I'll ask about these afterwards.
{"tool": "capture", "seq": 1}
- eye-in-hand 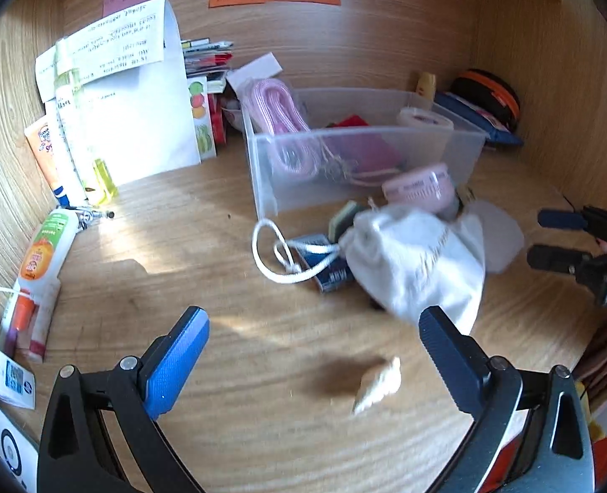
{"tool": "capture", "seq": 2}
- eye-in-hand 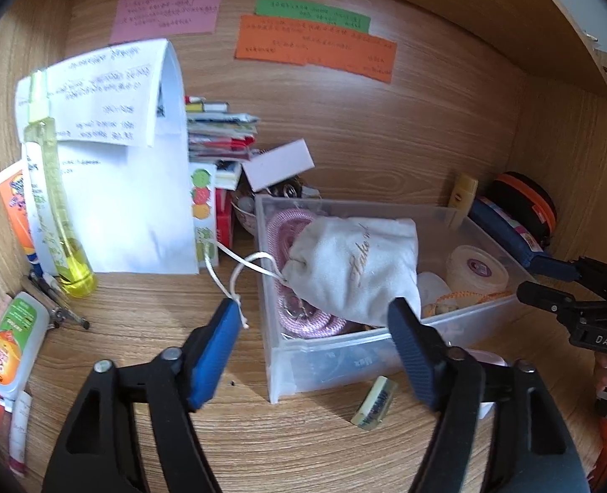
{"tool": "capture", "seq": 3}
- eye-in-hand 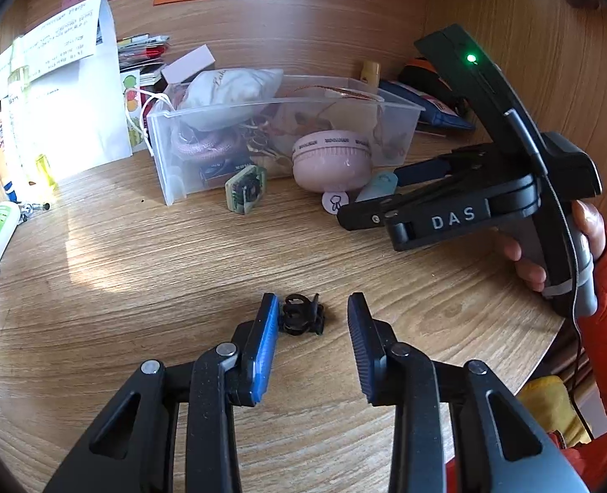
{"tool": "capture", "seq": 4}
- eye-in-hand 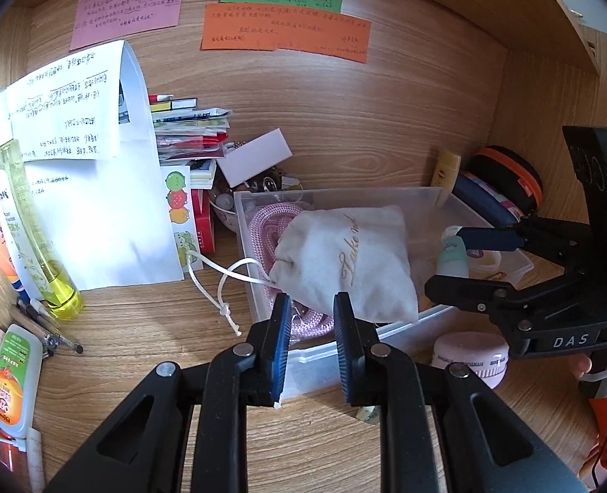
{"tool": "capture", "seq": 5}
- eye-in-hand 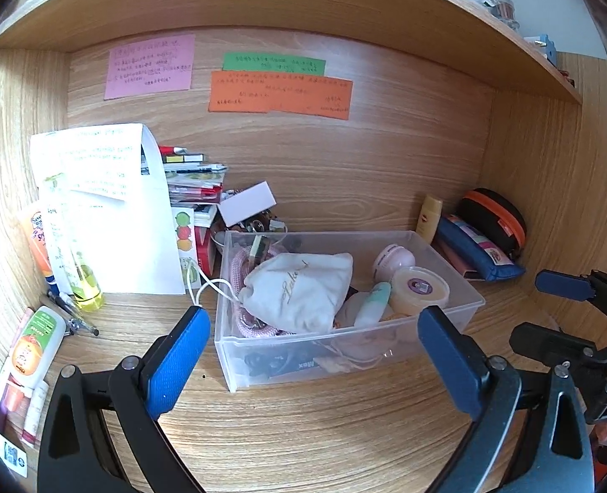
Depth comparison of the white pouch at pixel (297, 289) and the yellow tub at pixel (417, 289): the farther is the yellow tub.
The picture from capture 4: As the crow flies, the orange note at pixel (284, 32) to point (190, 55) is 0.113 m.
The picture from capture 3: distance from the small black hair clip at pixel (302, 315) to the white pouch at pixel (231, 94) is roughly 0.166 m
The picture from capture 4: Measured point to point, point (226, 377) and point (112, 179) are 0.183 m apart.
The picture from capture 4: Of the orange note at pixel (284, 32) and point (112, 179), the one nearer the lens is point (112, 179).
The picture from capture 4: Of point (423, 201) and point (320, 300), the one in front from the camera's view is point (320, 300).
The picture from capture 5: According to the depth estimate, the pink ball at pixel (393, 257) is 0.312 m from the camera.
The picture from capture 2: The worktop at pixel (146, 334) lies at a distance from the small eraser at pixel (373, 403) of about 0.185 m.
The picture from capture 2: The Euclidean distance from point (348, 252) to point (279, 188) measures 0.153 m.
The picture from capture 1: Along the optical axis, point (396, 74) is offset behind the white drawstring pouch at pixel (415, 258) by 0.259 m.
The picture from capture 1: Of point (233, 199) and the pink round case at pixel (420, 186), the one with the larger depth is point (233, 199).
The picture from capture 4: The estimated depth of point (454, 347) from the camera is 0.147 m.
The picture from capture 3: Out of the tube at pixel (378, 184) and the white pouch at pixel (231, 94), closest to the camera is the white pouch.
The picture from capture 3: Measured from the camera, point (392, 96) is 0.255 m away.
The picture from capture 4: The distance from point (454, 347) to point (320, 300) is 0.102 m.
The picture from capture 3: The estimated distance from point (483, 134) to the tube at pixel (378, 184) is 0.335 m.
